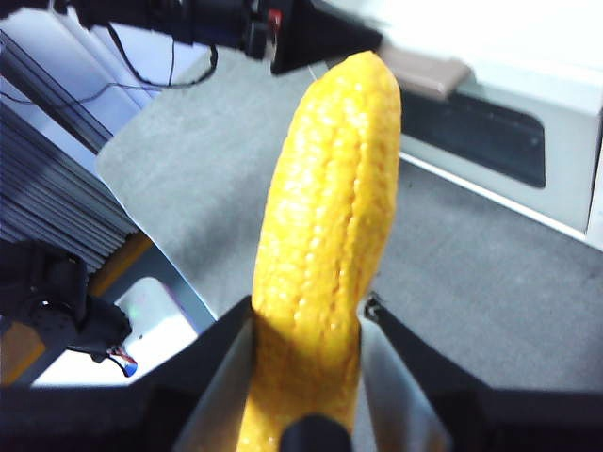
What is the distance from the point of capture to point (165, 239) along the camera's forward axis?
1.955ft

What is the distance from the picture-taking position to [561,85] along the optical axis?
24.8 cm

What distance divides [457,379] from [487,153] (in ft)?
1.014

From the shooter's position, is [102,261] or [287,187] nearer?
[287,187]

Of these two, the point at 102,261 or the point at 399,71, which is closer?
the point at 399,71

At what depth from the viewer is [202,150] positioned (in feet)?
2.224

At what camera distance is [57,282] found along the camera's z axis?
1.370 ft

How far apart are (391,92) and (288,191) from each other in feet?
0.129

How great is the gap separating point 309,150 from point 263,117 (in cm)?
57.2

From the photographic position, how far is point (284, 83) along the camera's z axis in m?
0.687

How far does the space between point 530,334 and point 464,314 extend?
0.054 m

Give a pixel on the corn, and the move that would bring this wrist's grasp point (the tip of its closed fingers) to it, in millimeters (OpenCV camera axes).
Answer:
(324, 235), offset (4, -23, -24)

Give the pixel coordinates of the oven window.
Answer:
(475, 141)

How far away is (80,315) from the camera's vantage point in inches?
17.69

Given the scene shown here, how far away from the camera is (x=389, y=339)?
10.0cm

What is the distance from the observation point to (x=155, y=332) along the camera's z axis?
1.679 ft

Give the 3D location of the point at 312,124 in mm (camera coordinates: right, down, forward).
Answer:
(1, -27, 113)

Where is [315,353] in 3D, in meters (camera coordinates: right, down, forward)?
(0.002, 0.034, 0.111)

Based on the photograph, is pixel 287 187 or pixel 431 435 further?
pixel 287 187
